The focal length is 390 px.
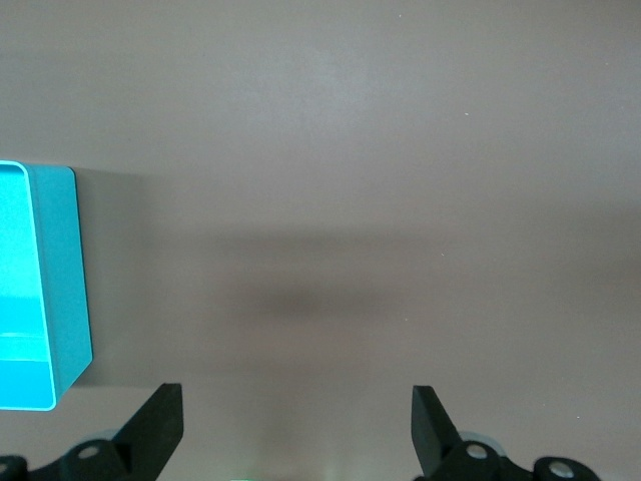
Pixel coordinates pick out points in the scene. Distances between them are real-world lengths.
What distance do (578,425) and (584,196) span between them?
1.244 feet

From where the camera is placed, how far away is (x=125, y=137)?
0.52 meters

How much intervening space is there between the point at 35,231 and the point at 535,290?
0.67 m

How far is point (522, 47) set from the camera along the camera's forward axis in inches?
19.30

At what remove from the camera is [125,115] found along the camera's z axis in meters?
0.51

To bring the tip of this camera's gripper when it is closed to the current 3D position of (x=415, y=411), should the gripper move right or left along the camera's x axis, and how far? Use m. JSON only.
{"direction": "right", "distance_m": 0.045}

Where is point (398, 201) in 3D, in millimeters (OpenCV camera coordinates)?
(104, -60, 541)

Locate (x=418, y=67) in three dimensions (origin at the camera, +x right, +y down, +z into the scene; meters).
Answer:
(0.121, -0.227, 0.496)

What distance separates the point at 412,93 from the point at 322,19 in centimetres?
14.6

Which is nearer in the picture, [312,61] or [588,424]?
[312,61]

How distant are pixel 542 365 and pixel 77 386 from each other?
0.74 m

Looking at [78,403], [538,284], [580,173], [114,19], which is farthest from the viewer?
[78,403]

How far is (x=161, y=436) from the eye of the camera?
0.13 m

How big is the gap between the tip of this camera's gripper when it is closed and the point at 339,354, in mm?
450

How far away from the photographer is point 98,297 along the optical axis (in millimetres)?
576

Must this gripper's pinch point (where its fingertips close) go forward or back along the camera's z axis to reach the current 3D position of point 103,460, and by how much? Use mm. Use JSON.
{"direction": "back", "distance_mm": 64}

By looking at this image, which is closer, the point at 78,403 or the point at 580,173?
the point at 580,173

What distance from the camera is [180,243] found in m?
0.56

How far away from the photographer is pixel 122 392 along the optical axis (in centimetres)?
62.0

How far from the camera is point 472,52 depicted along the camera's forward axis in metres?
0.49

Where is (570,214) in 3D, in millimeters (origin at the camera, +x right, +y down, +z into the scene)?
(350, -42, 546)

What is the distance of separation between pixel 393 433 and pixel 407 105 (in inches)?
20.07

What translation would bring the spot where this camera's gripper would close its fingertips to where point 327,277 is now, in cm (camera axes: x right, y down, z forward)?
(1.5, -1.5, 40.5)

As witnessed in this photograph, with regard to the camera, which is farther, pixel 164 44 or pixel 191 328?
pixel 191 328

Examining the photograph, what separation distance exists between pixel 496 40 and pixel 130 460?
566 mm

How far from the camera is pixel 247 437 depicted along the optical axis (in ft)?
2.11

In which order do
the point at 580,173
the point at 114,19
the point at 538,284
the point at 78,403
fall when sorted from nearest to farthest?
the point at 114,19 → the point at 580,173 → the point at 538,284 → the point at 78,403
